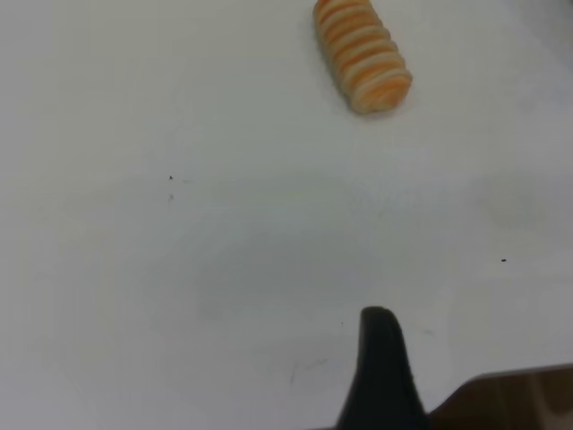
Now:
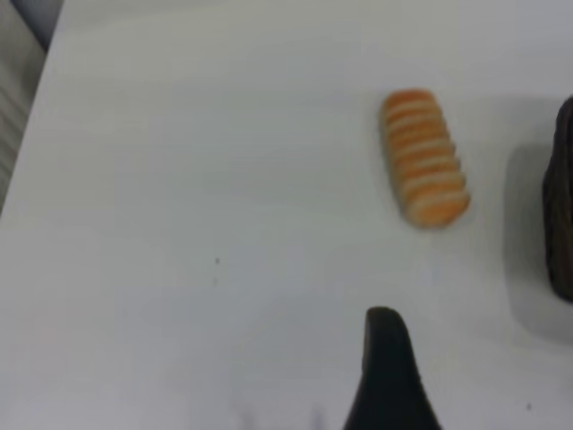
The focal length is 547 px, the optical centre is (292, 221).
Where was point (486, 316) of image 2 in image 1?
[445, 185]
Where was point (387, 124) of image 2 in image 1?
[320, 25]
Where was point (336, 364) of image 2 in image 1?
[302, 250]
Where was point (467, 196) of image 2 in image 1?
[409, 75]
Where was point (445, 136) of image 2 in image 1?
[378, 24]
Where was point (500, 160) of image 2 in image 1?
[436, 48]
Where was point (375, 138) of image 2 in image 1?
[312, 46]
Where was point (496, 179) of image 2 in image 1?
[435, 65]
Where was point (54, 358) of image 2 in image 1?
[7, 291]
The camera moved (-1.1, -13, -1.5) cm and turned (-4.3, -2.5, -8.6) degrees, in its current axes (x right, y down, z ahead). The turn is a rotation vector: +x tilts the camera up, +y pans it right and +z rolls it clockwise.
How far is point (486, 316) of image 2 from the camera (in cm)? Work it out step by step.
In image 1: (445, 185)
Lens distortion: small
With the camera's turn undone = (445, 185) rotated by (4.3, 2.5, 8.6) degrees = (479, 169)
Disparity in y = 169 - 316 = -147 px
Pixels from centre = 169 - 221 = -52 px
Depth = (focal length * move down - pixels from centre * move ahead) / disparity = (547 * (-13) - (-52) * (-1.5)) / (-147) = (-7111 - 78) / (-147) = -7189 / (-147) = 48.9 cm
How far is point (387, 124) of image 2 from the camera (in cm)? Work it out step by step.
In image 1: (320, 25)
Lens distortion: small
With the camera's turn undone = (320, 25) rotated by (4.3, 2.5, 8.6) degrees = (378, -15)
Disparity in y = -15 - 124 = -139 px
Pixels from centre = -15 - 221 = -236 px
Depth = (focal length * move down - pixels from centre * move ahead) / disparity = (547 * (-13) - (-236) * (-1.5)) / (-139) = (-7111 - 354) / (-139) = -7465 / (-139) = 53.7 cm
